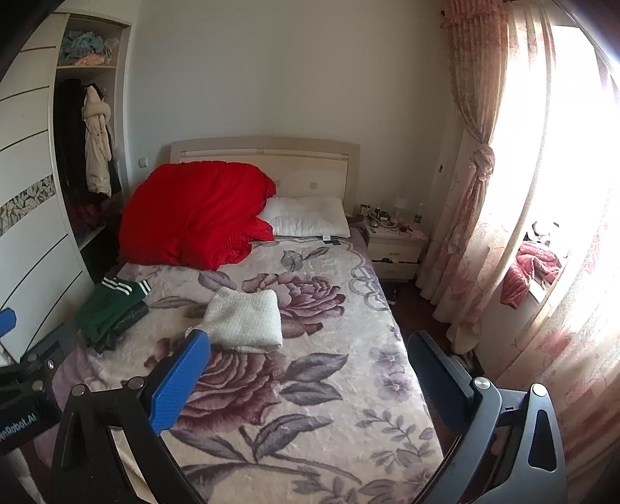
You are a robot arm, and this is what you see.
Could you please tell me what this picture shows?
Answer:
It shows a bedroom with a flower-patterned bed, an open wardrobe on the left, and a bright curtained window on the right.
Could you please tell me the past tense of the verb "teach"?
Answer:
Taught
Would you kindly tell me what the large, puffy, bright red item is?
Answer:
It looks like a bunched-up comforter.
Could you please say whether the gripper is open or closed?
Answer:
It is open.
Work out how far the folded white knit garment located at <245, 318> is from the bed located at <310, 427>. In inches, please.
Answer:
18.8 inches
